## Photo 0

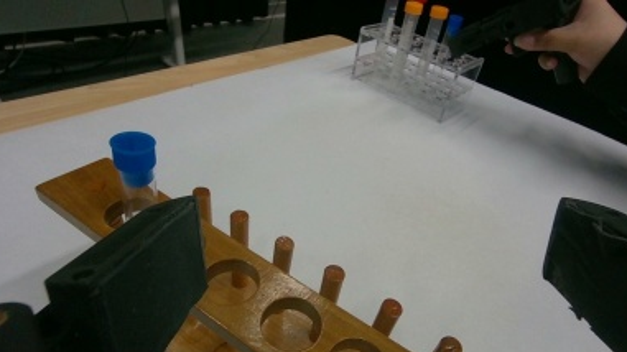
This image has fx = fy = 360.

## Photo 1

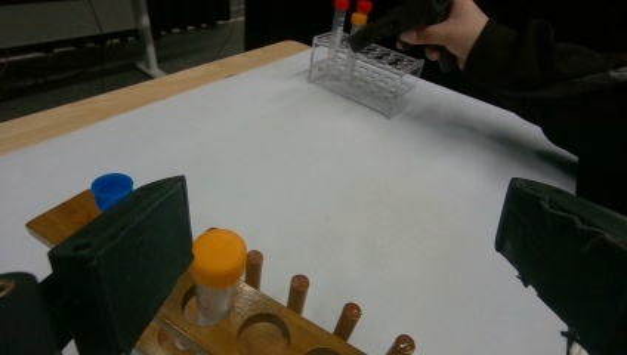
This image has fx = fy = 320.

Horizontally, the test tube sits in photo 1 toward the left.
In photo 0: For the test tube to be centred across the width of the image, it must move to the left.
